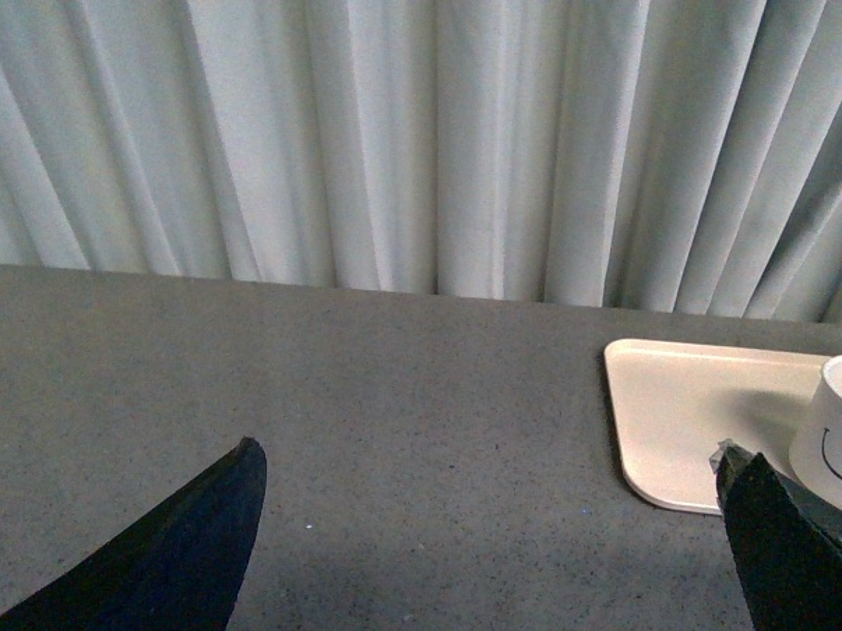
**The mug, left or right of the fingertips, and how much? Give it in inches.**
10.6 inches to the right.

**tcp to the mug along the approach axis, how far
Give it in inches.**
8.5 inches.

